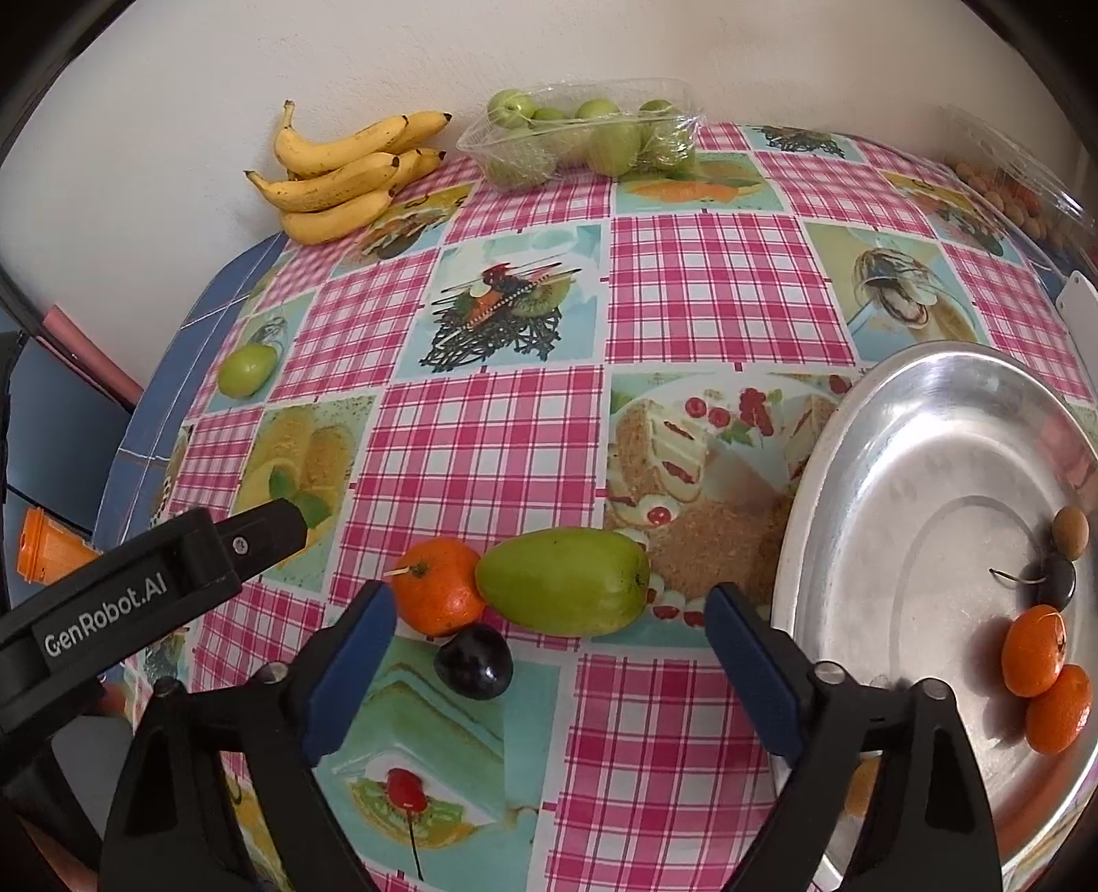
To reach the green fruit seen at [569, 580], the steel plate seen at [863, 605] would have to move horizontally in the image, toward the left.
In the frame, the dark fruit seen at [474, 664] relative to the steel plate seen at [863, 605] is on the left.
